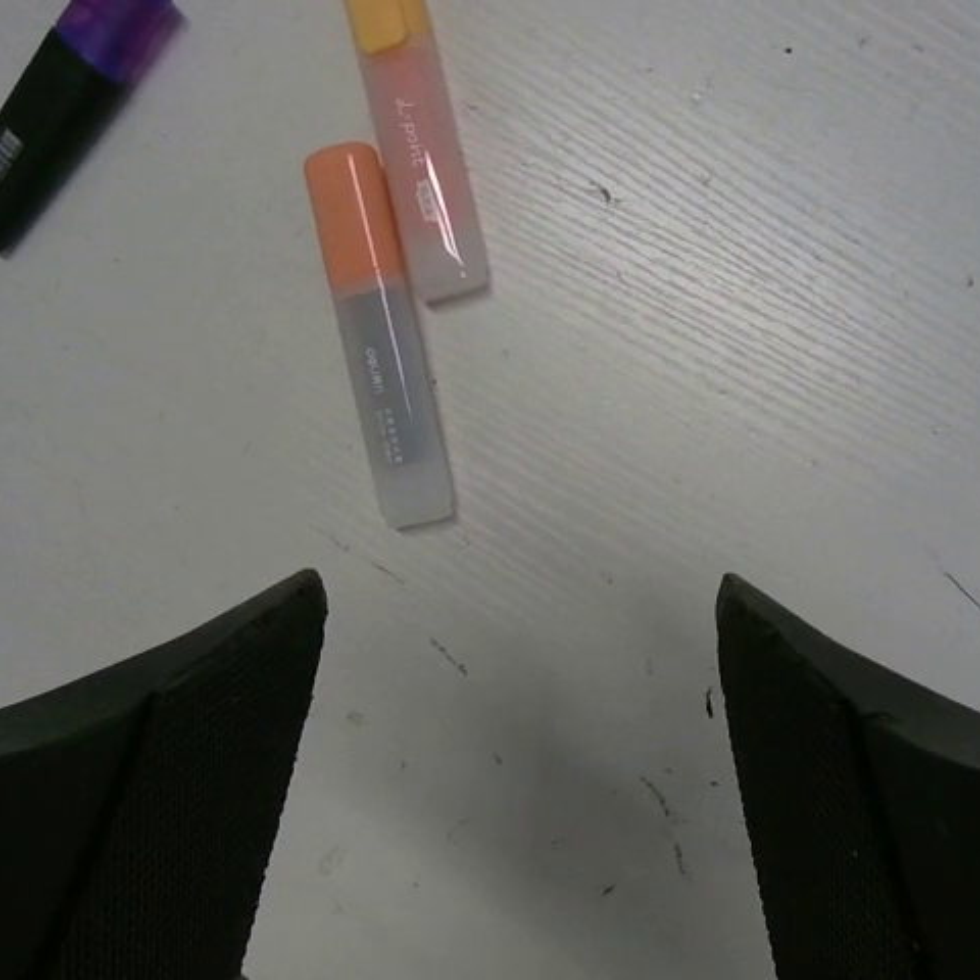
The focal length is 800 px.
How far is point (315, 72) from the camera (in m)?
0.255
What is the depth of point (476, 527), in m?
0.258
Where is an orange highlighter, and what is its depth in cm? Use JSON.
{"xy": [435, 209], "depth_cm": 23.9}
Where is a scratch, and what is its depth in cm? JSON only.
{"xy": [966, 593], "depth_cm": 23.5}
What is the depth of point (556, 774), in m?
0.260
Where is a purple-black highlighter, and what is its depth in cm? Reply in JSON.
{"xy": [90, 60], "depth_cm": 25.2}
